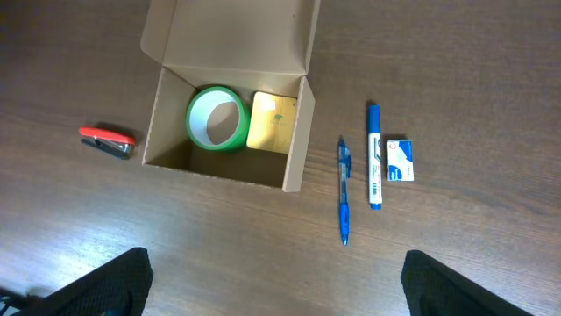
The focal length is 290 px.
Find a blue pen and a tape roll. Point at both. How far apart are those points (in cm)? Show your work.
Blue pen: at (344, 150), depth ~ 39.5 cm
Tape roll: at (215, 96), depth ~ 42.0 cm
Offset in the image plane ~ 20.1 cm
Depth offset = 42.0 - 39.5 = 2.5 cm
Distance = sqrt(offset in the image plane**2 + depth offset**2) = sqrt(20.1**2 + 2.5**2) = 20.3 cm
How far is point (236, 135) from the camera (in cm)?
38.9
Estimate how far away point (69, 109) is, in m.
0.53
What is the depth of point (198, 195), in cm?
45.1
